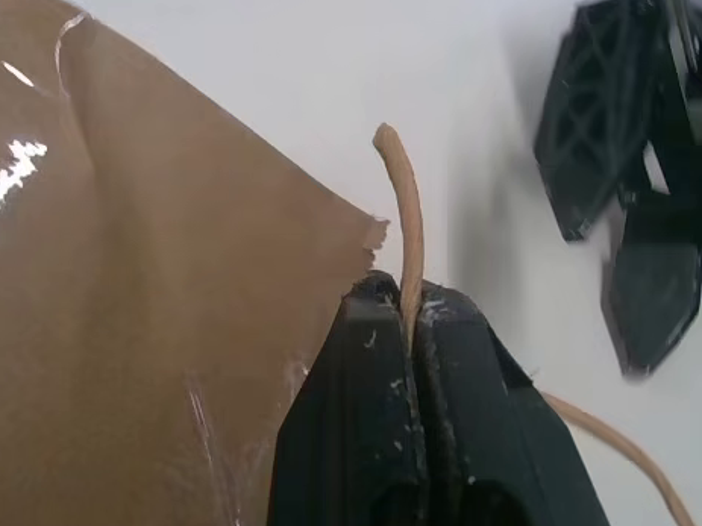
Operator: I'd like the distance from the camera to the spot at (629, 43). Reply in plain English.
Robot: 15.6 centimeters, roughly.
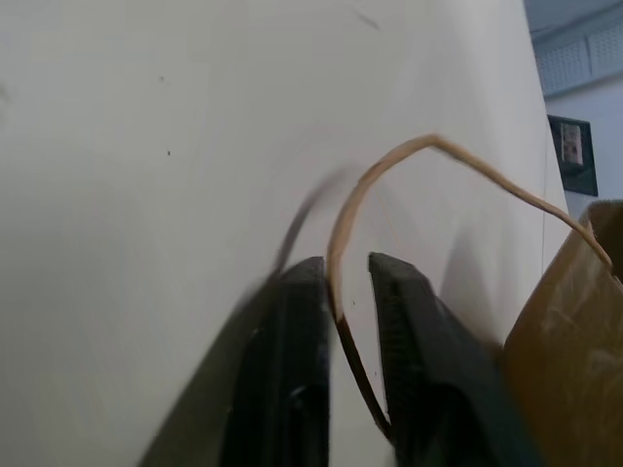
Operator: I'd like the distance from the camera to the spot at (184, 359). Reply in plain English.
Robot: 7.7 centimeters, roughly.
